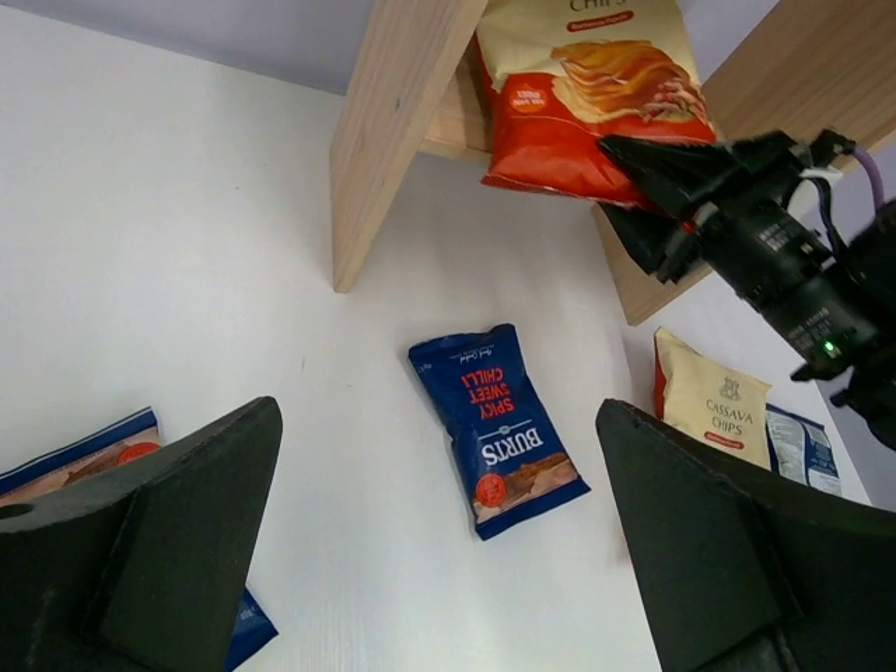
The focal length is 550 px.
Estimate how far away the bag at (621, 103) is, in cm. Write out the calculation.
Physical size ≈ 15.3 cm
Opposite edges: (490, 103), (704, 103)
Apparent size = 704 - 490 = 214 px
Depth = focal length · physical size / apparent size = 550 · 15.3 / 214 = 39.3 cm
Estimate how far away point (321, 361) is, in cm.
51.2
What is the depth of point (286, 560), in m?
0.42
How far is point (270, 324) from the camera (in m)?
0.51
